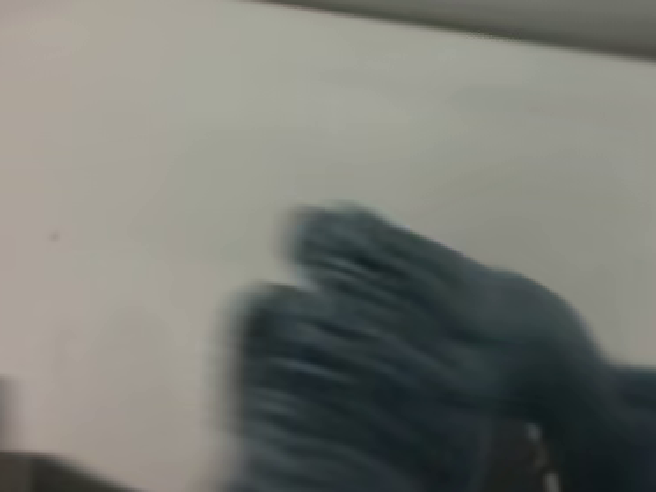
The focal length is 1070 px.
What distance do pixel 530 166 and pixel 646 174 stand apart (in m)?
0.06

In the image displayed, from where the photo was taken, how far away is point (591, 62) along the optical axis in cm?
49.2

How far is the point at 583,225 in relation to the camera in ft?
1.51

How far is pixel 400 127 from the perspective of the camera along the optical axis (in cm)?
54.0

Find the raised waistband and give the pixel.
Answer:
(375, 390)

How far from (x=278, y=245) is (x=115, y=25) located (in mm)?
243

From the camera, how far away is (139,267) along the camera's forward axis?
0.59 metres

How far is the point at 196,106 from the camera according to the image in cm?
63.0

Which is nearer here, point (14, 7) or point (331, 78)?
point (331, 78)

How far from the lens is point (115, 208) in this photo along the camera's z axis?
24.72 inches

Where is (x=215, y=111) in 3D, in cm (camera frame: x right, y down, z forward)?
(-6.5, -7.8, 62.0)

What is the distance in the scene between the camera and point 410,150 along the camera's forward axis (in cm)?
52.9

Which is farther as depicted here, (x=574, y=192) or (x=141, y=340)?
(x=141, y=340)

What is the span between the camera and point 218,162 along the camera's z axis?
0.60 meters

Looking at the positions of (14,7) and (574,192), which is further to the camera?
(14,7)

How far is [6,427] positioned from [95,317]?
0.239 feet

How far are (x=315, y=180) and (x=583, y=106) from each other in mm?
146

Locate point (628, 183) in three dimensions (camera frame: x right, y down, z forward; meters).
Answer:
(0.130, -0.027, 0.455)
